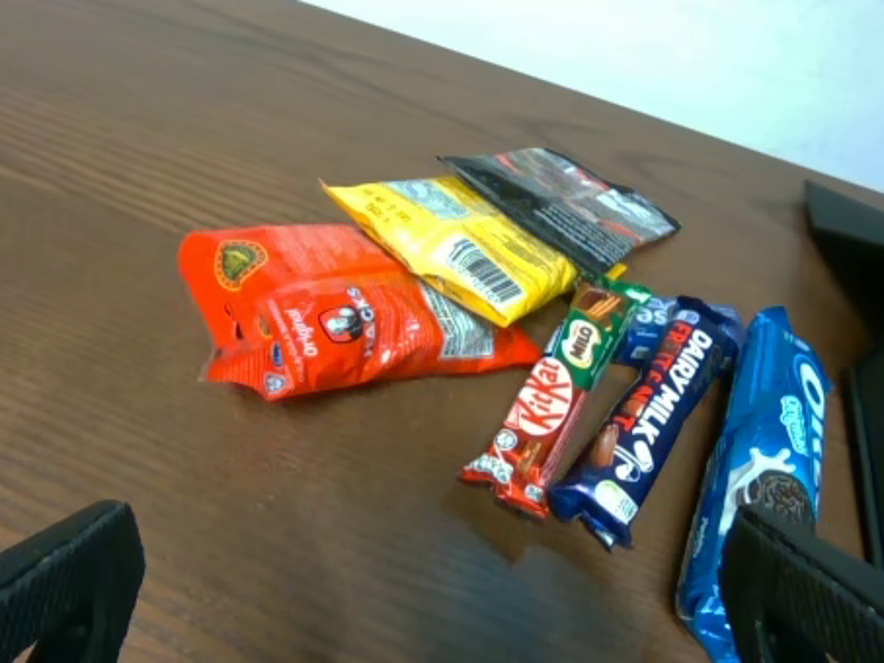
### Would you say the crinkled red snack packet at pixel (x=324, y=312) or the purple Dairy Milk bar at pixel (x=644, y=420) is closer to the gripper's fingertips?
the crinkled red snack packet

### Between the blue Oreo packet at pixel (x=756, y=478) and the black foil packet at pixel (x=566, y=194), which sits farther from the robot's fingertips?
the black foil packet

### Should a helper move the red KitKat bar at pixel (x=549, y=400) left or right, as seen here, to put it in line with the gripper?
left

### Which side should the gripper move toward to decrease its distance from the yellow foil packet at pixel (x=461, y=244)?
right

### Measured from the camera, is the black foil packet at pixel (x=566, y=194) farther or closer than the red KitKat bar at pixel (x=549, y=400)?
farther

